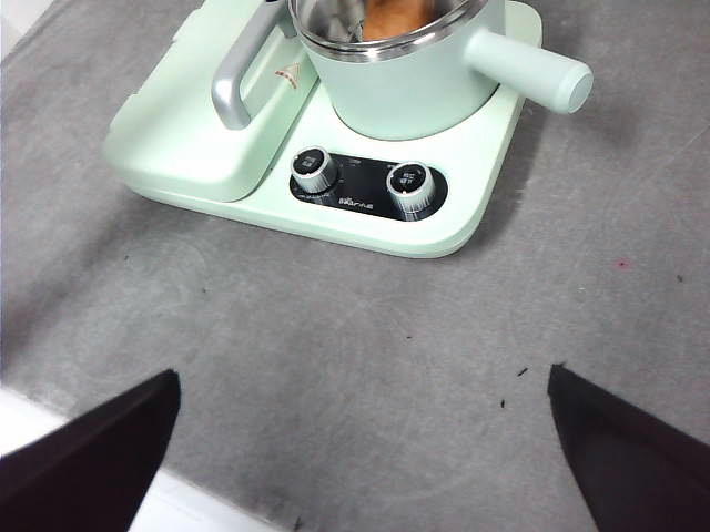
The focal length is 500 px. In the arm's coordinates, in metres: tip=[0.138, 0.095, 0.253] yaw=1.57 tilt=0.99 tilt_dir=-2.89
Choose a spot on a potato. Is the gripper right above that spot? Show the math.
Potato: at (388, 17)
Where the gripper would land: (494, 509)
Error right in the picture ~ -0.016 m
Error up in the picture ~ 0.303 m
Picture right, in the arm's axes = (cos(yaw), sin(yaw)) = (cos(1.57), sin(1.57)) = (0.001, 1.000)
Picture up, in the arm's axes = (-sin(yaw), cos(yaw)) = (-1.000, 0.001)
Move = error right * picture right + error up * picture up = -0.016 * (0.001, 1.000) + 0.303 * (-1.000, 0.001) = (-0.303, -0.016) m
Target = tip + move = (0.138, 0.095) + (-0.303, -0.016) = (-0.165, 0.079) m
Distance to move = sqrt((-0.303)**2 + (-0.016)**2) = 0.303 m
Lined up (within 0.02 m)? 0.303 >= 0.02, so no
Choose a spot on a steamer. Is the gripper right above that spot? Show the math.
Steamer: at (411, 88)
Where the gripper would land: (494, 509)
Error right in the picture ~ -0.009 m
Error up in the picture ~ 0.258 m
Picture right, in the arm's axes = (cos(yaw), sin(yaw)) = (cos(1.57), sin(1.57)) = (0.001, 1.000)
Picture up, in the arm's axes = (-sin(yaw), cos(yaw)) = (-1.000, 0.001)
Move = error right * picture right + error up * picture up = -0.009 * (0.001, 1.000) + 0.258 * (-1.000, 0.001) = (-0.258, -0.009) m
Target = tip + move = (0.138, 0.095) + (-0.258, -0.009) = (-0.120, 0.086) m
Distance to move = sqrt((-0.258)**2 + (-0.009)**2) = 0.258 m
Lined up (within 0.02 m)? 0.258 >= 0.02, so no
